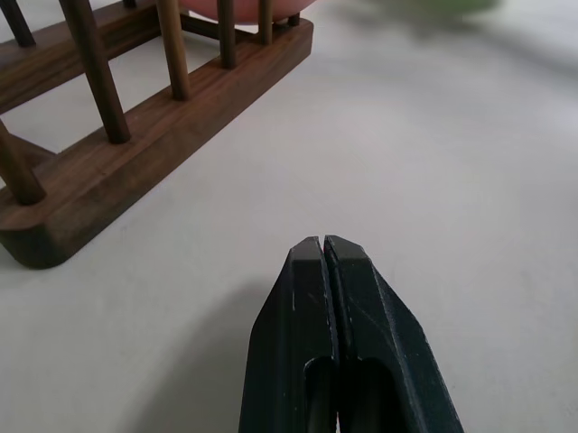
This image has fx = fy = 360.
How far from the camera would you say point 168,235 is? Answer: Looks like 12.9 cm.
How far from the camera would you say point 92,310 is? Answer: Looks like 10.8 cm.
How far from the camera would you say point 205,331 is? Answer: Looks like 10.6 cm.
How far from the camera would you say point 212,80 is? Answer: Looks like 17.2 cm.
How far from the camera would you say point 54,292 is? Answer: Looks like 11.1 cm.
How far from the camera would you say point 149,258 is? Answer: Looks like 12.2 cm.
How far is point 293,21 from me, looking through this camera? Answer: Its depth is about 22.1 cm.
